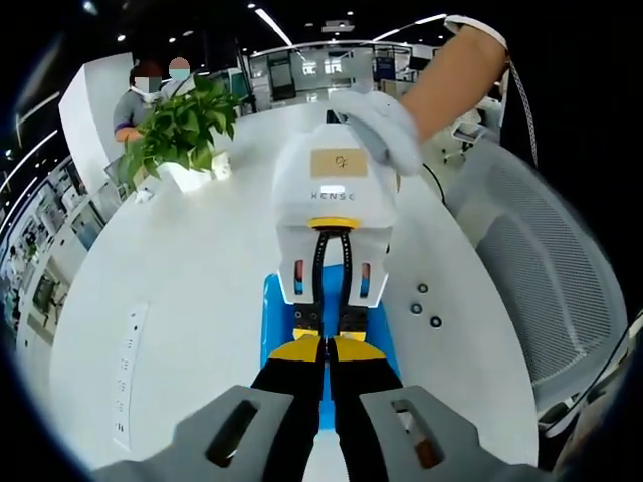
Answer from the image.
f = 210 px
**Now find how far the blue container at pixel (x=277, y=320) is from the tan sticker at pixel (x=329, y=163). Round it.**
19 cm

**Seen from the camera, which is farther off, the tan sticker at pixel (x=329, y=163) or the blue container?**
the blue container

